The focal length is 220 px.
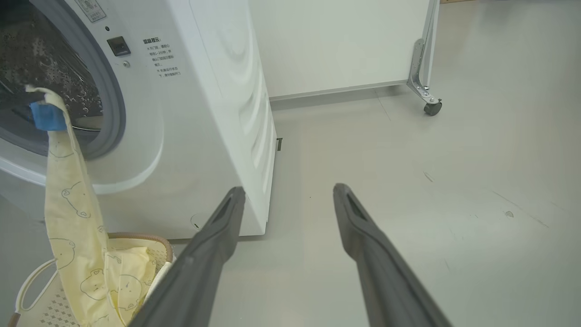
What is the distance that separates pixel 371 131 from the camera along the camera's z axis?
2.743 feet

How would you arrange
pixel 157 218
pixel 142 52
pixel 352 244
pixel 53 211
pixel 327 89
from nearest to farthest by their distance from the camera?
pixel 352 244, pixel 142 52, pixel 53 211, pixel 157 218, pixel 327 89

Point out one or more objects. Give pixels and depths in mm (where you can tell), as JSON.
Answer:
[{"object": "grey label sticker", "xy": [90, 8]}, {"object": "washing machine", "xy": [204, 113], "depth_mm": 318}]

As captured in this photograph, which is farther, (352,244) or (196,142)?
(196,142)

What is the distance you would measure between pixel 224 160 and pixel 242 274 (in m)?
0.287

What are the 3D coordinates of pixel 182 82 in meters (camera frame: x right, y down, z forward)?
(-0.138, -0.102, 0.287)

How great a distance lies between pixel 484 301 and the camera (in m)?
0.397

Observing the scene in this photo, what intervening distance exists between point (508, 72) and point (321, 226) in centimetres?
119.1

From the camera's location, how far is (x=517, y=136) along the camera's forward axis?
0.700m

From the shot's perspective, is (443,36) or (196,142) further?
(443,36)

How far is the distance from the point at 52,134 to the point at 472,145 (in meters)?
1.022

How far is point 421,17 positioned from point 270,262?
96.2 centimetres

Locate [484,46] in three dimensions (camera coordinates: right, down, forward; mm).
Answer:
(1145, -685, 1279)

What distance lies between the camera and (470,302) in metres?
0.400

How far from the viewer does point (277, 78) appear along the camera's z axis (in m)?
0.915

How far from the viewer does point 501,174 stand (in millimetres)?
602

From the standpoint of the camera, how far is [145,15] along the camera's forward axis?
0.237 meters

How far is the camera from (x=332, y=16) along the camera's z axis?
78.5 centimetres
